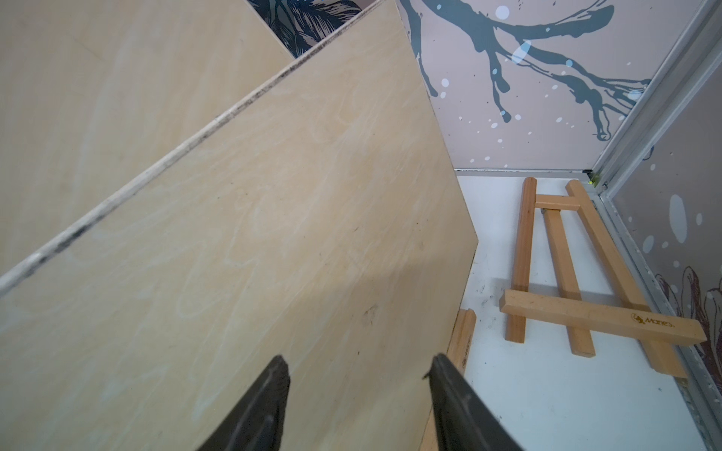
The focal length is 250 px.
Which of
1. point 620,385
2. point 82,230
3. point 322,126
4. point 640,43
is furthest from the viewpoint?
point 640,43

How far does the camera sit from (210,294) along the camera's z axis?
0.11 meters

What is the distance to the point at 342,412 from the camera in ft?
0.55

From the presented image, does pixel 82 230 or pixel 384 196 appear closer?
pixel 82 230

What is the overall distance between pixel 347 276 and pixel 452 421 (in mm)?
105

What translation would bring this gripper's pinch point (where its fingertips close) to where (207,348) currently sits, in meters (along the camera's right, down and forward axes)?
(-0.065, 0.000, 0.013)

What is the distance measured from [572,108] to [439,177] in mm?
356

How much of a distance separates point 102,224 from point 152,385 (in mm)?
58

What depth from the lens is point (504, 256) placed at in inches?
16.04

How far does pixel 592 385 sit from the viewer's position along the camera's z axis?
0.966ft

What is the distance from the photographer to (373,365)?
191 mm

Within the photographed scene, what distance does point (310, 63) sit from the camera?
5.87 inches

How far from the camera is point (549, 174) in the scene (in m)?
0.51

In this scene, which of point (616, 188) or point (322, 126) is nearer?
point (322, 126)

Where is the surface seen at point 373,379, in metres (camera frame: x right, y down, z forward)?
(0.011, 0.110, 0.190)

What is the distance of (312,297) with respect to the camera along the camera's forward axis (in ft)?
0.49

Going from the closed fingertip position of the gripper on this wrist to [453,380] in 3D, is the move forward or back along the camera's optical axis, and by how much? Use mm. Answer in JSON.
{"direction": "back", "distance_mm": 17}

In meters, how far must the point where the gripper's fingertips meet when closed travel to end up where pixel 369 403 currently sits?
0.12

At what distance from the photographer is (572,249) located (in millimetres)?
400

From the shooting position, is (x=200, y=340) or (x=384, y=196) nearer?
(x=200, y=340)

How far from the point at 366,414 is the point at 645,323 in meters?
0.33

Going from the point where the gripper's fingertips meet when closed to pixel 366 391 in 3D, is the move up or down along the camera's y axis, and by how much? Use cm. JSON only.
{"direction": "down", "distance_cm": 6.4}

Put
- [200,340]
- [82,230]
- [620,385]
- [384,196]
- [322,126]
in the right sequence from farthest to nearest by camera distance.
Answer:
[620,385] > [384,196] > [322,126] > [200,340] > [82,230]

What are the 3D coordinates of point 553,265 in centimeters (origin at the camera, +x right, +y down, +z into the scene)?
(29.9, 6.2, 38.8)

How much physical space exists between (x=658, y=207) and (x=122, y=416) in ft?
2.10

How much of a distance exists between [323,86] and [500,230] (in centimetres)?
39.7

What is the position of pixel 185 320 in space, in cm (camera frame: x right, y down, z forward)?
(-7.0, 3.7, 10.2)
